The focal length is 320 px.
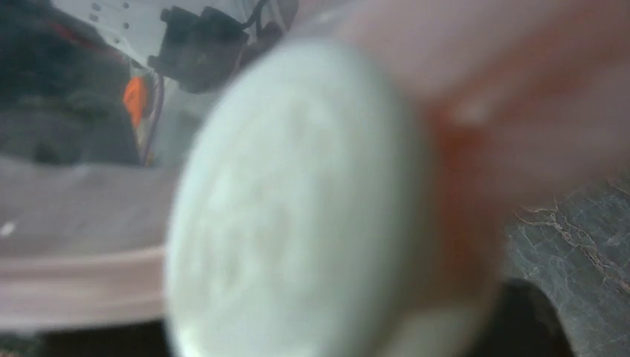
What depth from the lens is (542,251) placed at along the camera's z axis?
0.21 metres

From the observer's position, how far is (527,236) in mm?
214

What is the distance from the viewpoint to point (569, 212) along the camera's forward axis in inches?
7.87

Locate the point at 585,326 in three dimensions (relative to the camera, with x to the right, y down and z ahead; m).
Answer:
(0.161, 0.087, 0.189)

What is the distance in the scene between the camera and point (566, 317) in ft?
0.64

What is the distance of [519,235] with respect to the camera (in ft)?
0.71

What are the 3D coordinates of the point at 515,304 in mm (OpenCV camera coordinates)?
(20, 13, 32)

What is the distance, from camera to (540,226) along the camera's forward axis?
0.21 meters

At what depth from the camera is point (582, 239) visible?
0.19 meters

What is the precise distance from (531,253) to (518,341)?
0.733 ft

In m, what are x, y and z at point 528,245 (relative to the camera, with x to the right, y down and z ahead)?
(0.144, 0.044, 0.213)

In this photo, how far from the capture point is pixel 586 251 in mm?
192

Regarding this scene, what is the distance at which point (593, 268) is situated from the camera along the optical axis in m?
0.19
